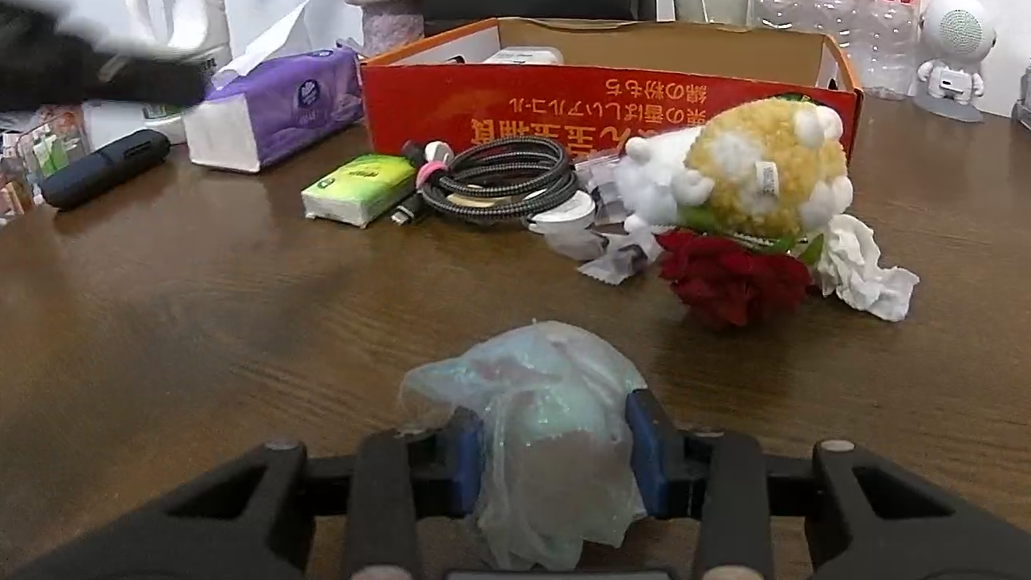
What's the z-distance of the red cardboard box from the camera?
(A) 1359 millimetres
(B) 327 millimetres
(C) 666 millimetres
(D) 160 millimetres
B
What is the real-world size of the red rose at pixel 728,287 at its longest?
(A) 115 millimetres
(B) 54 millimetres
B
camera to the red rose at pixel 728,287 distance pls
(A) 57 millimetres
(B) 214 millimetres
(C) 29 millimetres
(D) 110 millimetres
B
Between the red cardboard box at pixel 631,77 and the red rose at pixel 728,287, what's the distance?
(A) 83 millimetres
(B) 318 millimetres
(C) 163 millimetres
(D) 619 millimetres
C
